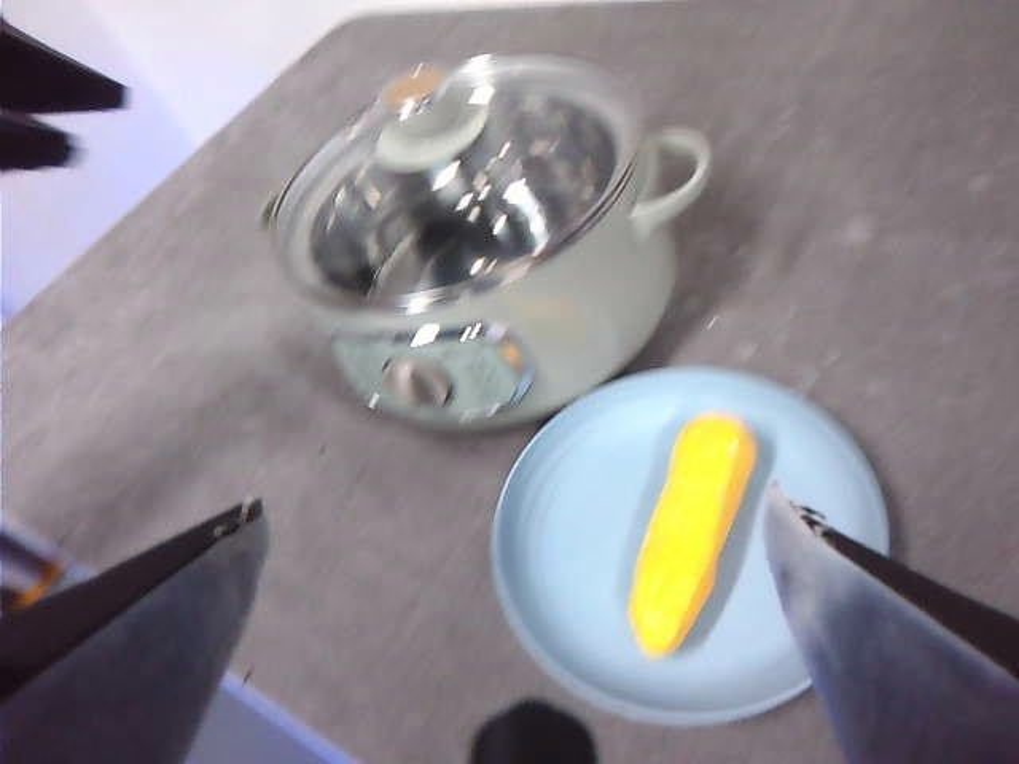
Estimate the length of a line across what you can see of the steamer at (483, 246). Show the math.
Real span: about 23.2 cm
Edge pixels: (347, 377), (628, 107)
Span in the image = sqrt((628 - 347)^2 + (377 - 107)^2) = 390 px
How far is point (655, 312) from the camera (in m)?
0.452
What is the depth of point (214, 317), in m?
0.657
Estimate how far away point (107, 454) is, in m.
0.579
